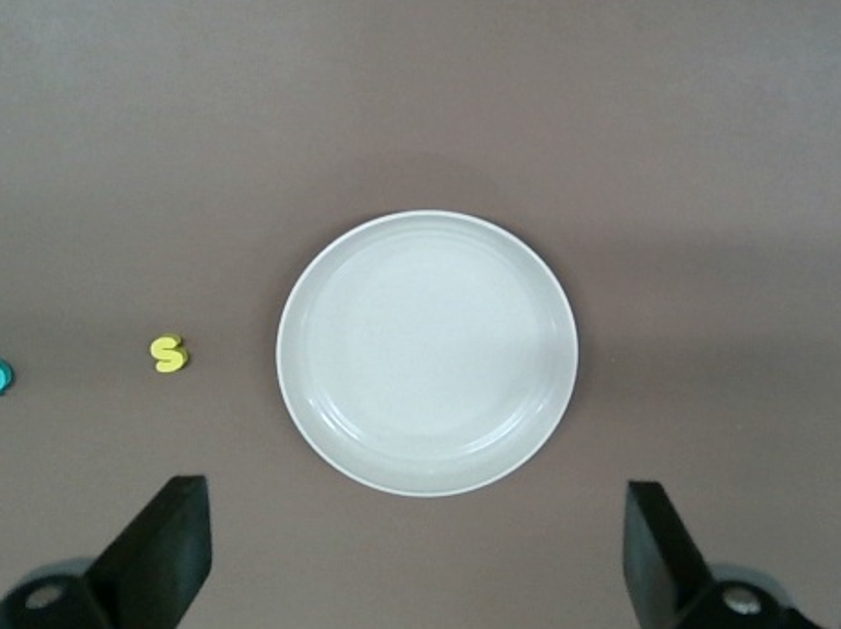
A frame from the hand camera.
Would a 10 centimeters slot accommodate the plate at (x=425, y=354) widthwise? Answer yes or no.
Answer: No
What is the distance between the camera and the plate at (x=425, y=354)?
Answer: 48.5 centimeters from the camera.
